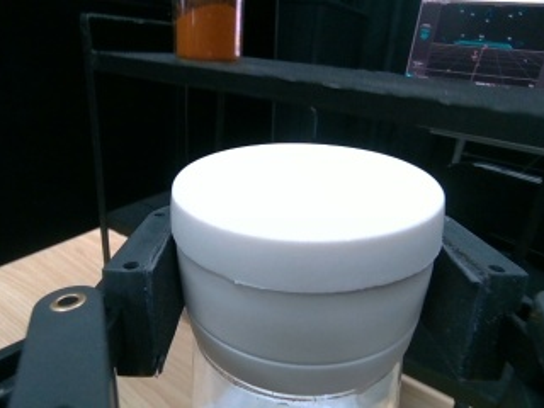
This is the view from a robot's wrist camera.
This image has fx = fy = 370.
Of the spot at pixel (395, 274) and the spot at pixel (493, 43), the one nearer the lens is the spot at pixel (395, 274).
Straight-line distance, the spot at pixel (449, 72) to the spot at pixel (395, 274): 1.8 metres.
Of the spot at pixel (41, 259) and the spot at pixel (449, 72), the lower depth value goes to the spot at pixel (41, 259).
